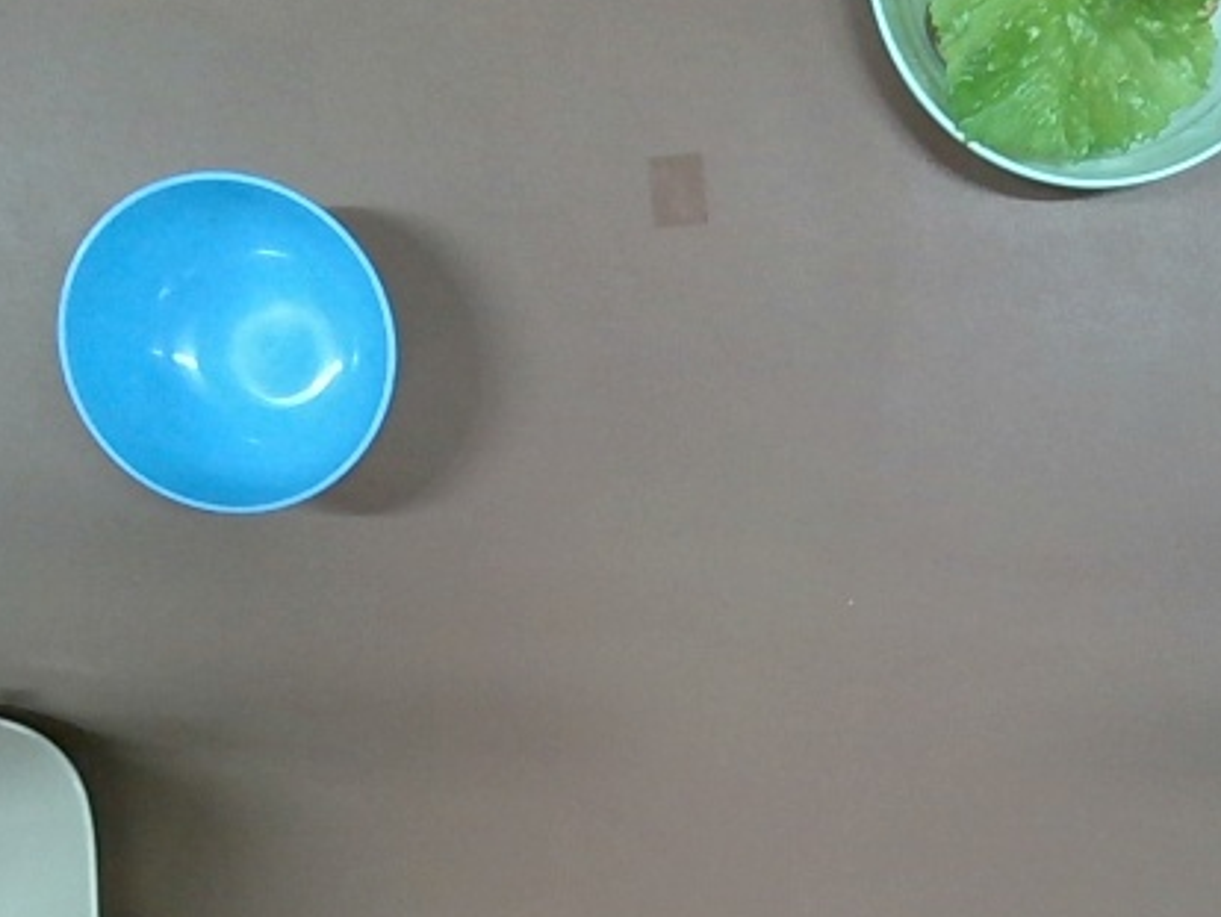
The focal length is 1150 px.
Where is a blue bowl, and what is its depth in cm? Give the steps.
Location: (228, 325)
Edge pixels: (227, 172), (227, 511)
Span in pixels = 511 - 172 = 339 px
Actual span ≈ 13.7 cm
Depth = focal length · actual span / span in pixels = 1150 · 13.7 / 339 = 46.5 cm
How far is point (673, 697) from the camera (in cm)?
54.7
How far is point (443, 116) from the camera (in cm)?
49.4
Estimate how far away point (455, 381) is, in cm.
51.7
